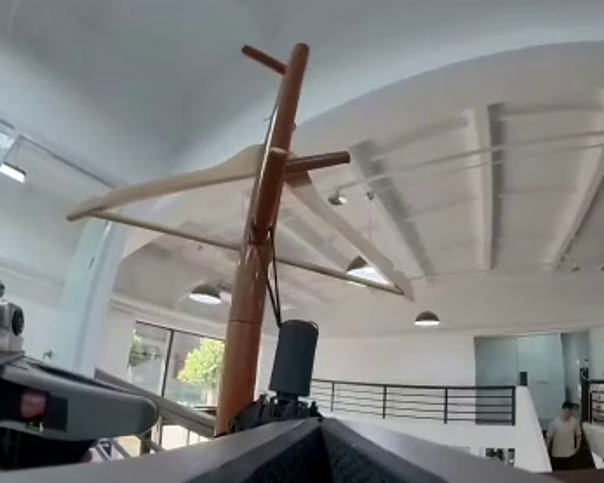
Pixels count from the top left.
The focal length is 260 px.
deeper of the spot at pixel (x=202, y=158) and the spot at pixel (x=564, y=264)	the spot at pixel (x=564, y=264)
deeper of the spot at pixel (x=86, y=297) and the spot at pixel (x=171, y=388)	the spot at pixel (x=171, y=388)
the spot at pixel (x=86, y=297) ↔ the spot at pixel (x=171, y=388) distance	465 cm
